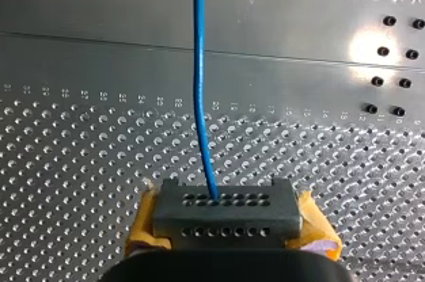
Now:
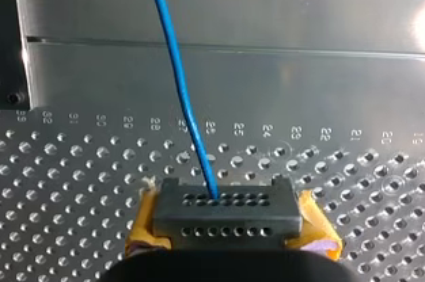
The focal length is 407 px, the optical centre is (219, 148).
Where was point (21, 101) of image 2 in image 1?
out of view
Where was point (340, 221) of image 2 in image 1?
[193, 162]
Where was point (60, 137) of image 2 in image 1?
out of view
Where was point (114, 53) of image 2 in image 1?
[37, 43]
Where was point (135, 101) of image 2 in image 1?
[52, 76]
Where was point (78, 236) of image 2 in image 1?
[9, 175]
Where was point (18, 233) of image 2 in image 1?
out of view
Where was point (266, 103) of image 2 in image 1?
[141, 81]
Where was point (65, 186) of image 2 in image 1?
[0, 137]
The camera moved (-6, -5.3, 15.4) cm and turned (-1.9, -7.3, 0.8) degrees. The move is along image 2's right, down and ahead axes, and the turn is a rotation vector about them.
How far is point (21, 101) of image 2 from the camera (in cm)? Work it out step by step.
In image 1: out of view, so can't triangulate
Depth ≈ 28.8 cm
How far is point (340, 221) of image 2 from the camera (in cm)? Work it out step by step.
In image 1: (193, 162)
Lens distortion: small
Corrected for the turn = (193, 162) rotated by (1.9, 7.3, -0.8) degrees = (245, 148)
Disparity in x = 245 - 340 = -95 px
Pixels from centre = 245 - 219 = 26 px
Depth = (focal length · move right - pixels from centre · move ahead) / disparity = (407 · (-6) - 26 · 15.4) / (-95) = (-2442 - 400.4) / (-95) = -2842.4 / (-95) = 29.9 cm
